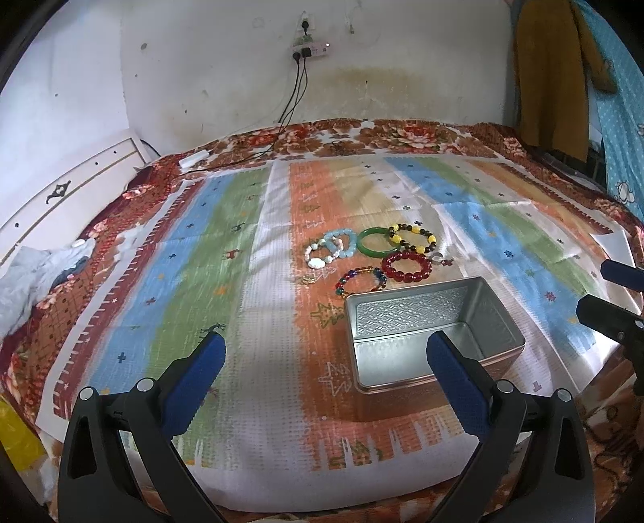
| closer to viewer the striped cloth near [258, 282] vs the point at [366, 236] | The striped cloth near [258, 282] |
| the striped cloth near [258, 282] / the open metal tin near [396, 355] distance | 8.0 inches |
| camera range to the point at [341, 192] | 21.8 inches |
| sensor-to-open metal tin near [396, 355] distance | 8.9 inches |
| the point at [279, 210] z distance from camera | 19.8 inches |
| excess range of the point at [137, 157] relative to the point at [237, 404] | 27.4 inches |
